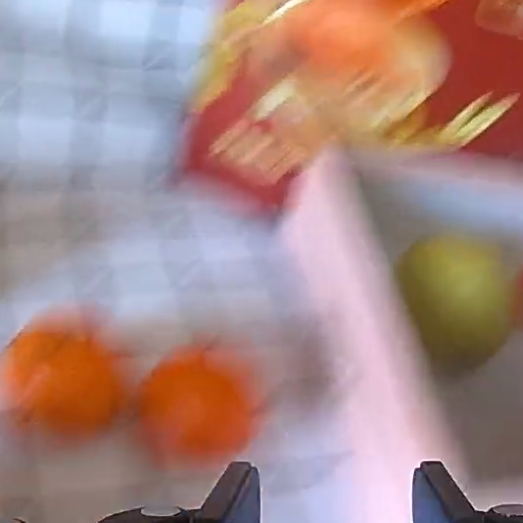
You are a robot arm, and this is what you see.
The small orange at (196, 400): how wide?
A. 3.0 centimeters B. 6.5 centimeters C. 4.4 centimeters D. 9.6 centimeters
C.
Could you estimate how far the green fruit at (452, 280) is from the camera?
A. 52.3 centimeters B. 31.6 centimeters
B.
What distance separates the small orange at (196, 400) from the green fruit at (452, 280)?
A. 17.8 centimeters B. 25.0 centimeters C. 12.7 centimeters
C.
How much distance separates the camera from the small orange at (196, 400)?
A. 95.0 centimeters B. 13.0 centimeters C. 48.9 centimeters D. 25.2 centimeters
D.
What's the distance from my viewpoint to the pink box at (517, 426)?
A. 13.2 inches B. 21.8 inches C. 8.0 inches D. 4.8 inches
A.
